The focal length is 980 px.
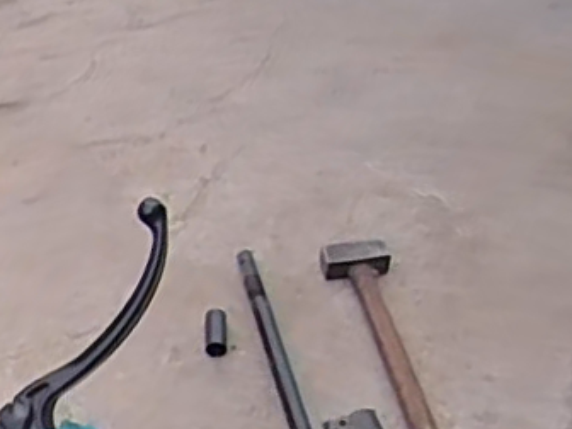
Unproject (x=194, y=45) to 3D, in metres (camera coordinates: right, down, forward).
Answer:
(-0.172, -0.323, 1.845)

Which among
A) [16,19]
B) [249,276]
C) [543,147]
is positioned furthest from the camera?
[16,19]

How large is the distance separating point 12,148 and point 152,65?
340mm

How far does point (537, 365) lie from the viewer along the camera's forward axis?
1.330 metres

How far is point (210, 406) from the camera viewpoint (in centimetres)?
121.7

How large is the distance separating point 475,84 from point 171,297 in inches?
31.86

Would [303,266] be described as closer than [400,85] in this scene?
Yes

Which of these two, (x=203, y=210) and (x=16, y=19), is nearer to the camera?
(x=203, y=210)

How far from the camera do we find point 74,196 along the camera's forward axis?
4.765 ft

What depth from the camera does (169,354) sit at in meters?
1.259

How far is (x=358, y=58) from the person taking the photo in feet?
6.012

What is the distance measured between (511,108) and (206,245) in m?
0.660

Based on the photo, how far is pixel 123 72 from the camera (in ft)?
5.646

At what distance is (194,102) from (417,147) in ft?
1.238

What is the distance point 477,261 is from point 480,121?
0.342 metres

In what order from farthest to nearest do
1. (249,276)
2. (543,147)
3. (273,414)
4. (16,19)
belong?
(16,19), (543,147), (249,276), (273,414)

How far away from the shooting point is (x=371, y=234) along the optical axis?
58.56 inches

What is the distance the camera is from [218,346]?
1271 millimetres

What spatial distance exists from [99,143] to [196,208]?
0.225 metres

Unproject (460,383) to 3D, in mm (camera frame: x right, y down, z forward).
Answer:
(216, 212, 1283)

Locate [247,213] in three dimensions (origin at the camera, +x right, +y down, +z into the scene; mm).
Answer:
(-57, -1, 1462)

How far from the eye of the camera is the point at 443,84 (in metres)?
1.804

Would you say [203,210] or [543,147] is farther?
[543,147]
